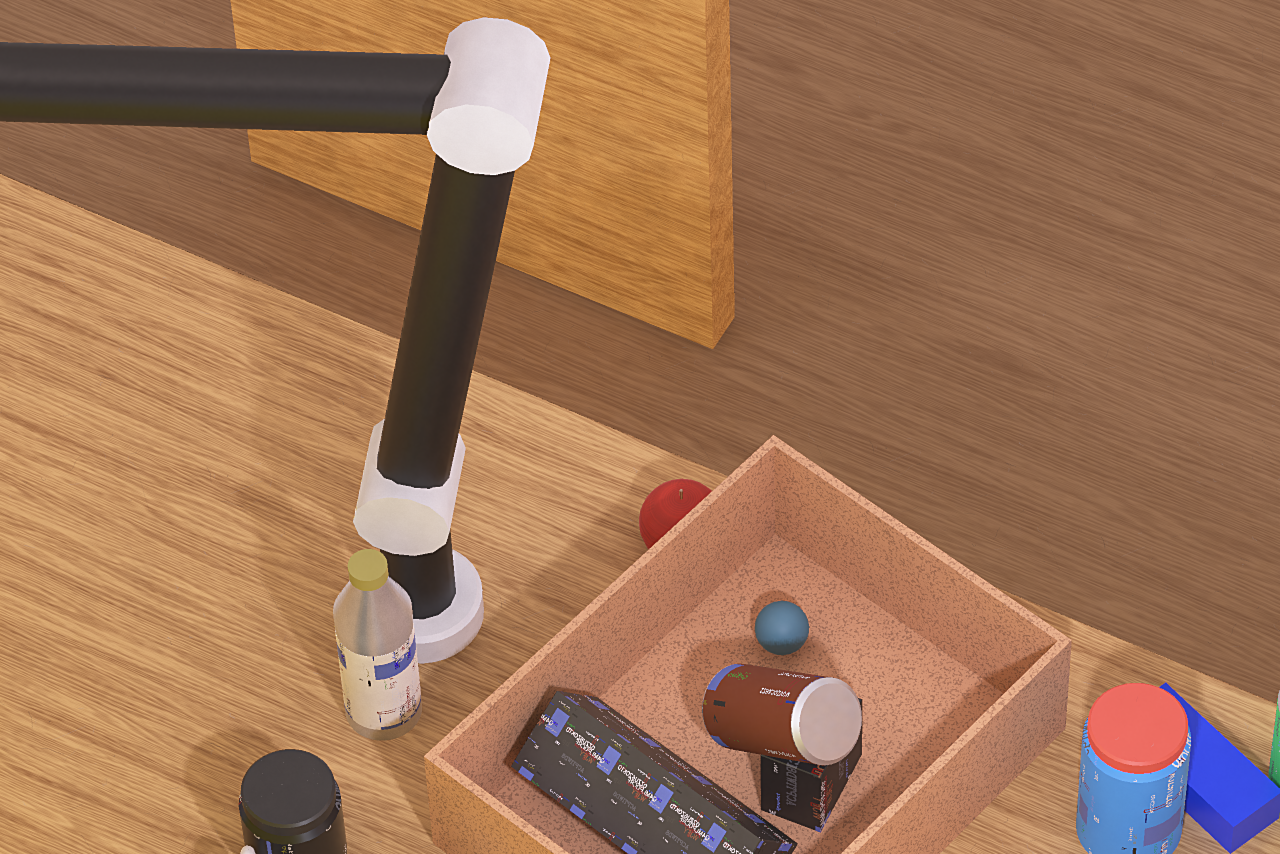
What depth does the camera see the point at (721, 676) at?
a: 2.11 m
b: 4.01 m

b: 4.01 m

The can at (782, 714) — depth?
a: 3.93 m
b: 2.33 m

a: 3.93 m

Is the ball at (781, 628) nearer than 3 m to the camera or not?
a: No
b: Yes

a: No

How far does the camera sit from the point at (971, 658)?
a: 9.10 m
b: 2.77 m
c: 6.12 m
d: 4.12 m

d: 4.12 m

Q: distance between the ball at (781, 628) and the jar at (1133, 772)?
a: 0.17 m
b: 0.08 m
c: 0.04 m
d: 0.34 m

d: 0.34 m

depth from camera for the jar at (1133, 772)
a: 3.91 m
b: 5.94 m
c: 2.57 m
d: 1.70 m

a: 3.91 m

